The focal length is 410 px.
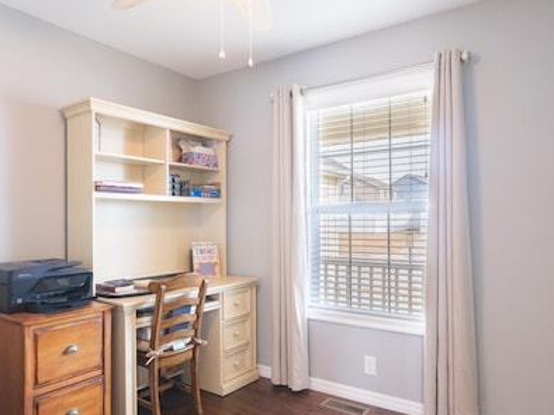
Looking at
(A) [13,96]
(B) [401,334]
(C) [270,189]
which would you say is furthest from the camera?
(C) [270,189]

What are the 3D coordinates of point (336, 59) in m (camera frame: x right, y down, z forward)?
(0.41, -1.07, 3.12)

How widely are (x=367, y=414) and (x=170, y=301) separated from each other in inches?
58.4

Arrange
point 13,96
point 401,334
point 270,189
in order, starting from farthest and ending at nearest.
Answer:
point 270,189 > point 401,334 > point 13,96

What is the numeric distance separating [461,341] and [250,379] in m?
1.55

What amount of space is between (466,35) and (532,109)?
59 cm

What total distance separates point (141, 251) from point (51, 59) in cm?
146

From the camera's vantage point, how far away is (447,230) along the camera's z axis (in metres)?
2.59

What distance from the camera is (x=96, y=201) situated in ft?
8.94

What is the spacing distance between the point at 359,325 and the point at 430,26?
202 cm

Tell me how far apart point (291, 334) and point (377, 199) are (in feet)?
3.79

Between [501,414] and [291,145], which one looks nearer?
[501,414]

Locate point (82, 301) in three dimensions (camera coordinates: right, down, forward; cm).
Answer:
(-110, 53, 220)

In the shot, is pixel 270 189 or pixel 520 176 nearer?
pixel 520 176

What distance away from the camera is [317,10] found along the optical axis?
8.64ft

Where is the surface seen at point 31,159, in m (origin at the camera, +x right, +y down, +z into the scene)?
(-1.54, -0.30, 2.43)

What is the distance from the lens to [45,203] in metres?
2.49

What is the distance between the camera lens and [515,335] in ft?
8.22

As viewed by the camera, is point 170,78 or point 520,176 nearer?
point 520,176

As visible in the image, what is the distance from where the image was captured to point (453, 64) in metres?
2.63

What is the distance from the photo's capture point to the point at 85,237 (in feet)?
8.20

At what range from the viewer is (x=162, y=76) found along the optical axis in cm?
344

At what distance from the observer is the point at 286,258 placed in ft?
10.2
